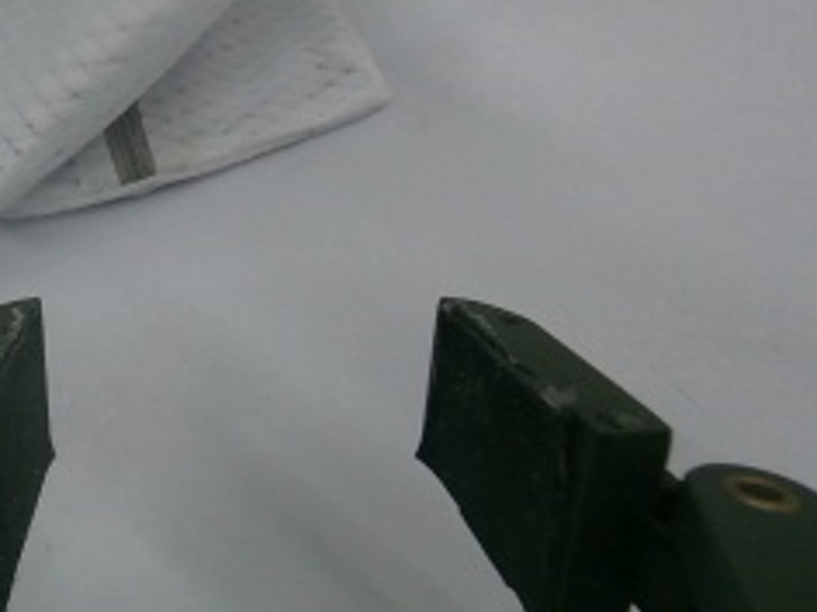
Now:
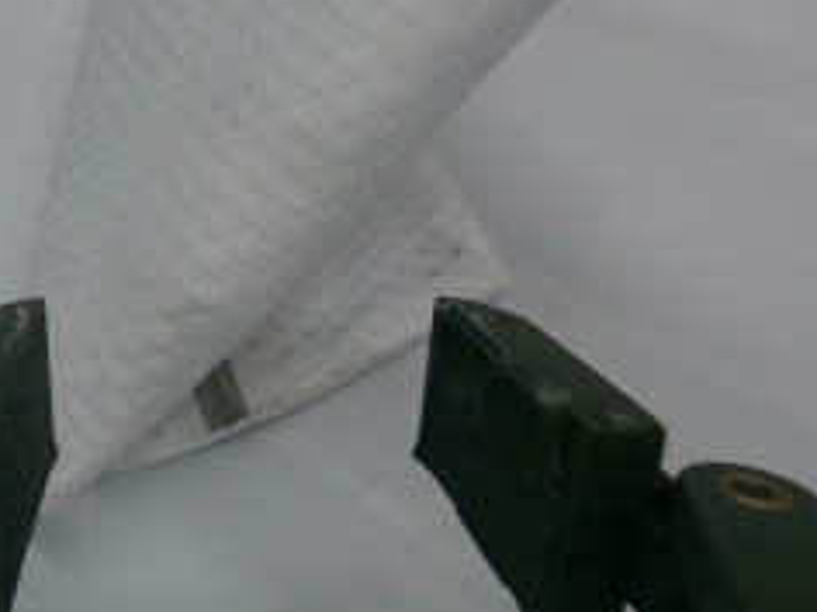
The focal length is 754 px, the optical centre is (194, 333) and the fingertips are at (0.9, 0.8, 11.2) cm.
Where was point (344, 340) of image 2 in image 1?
[247, 126]
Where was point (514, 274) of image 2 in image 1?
[395, 89]
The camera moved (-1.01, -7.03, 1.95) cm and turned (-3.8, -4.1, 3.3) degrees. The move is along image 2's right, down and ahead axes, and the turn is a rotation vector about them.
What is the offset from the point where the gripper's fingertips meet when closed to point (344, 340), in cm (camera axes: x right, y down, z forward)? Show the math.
Match in image 1: (247, 126)
Lens distortion: small
With the camera's turn undone = (247, 126) rotated by (3.8, 4.1, -3.3) degrees = (289, 65)
Disparity in y = 65 - 340 = -275 px
Pixels from centre = 65 - 333 = -268 px
Depth = (focal length · move down - pixels from centre · move ahead) / disparity = (754 · (-7.03) - (-268) · 1.95) / (-275) = (-5300.62 - (-522.6)) / (-275) = -4778.02 / (-275) = 17.4 cm
Right of the camera = (x - centre x) · depth / focal length = (344 - 194) · 17.4 / 754 = 3.5 cm
Down from the camera = (y - centre y) · depth / focal length = (340 - 333) · 17.4 / 754 = 0.2 cm
Offset = (right, down, depth) - fingertips = (3.5, 0.2, 17.4) - (0.9, 0.8, 11.2) = (2.6, -0.6, 6.2) cm
Between the fingers? no
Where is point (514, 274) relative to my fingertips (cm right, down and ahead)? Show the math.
Match in image 1: (395, 89)
Lens distortion: small
With the camera's turn undone = (395, 89) rotated by (3.8, 4.1, -3.3) degrees = (443, 13)
Disparity in y = 13 - 274 = -261 px
Pixels from centre = 13 - 333 = -320 px
Depth = (focal length · move down - pixels from centre · move ahead) / disparity = (754 · (-7.03) - (-320) · 1.95) / (-261) = (-5300.62 - (-624)) / (-261) = -4676.62 / (-261) = 17.9 cm
Right of the camera = (x - centre x) · depth / focal length = (514 - 194) · 17.9 / 754 = 7.6 cm
Down from the camera = (y - centre y) · depth / focal length = (274 - 333) · 17.9 / 754 = -1.4 cm
Offset = (right, down, depth) - fingertips = (7.6, -1.4, 17.9) - (0.9, 0.8, 11.2) = (6.7, -2.2, 6.7) cm
Between the fingers? no
